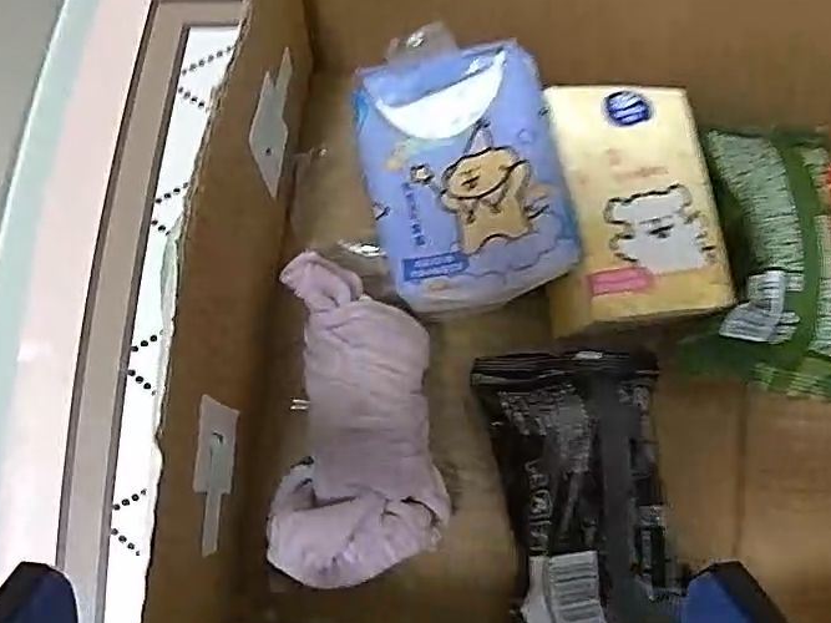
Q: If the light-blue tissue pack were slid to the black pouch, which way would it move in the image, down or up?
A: Down
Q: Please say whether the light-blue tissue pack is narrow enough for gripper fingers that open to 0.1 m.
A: Yes
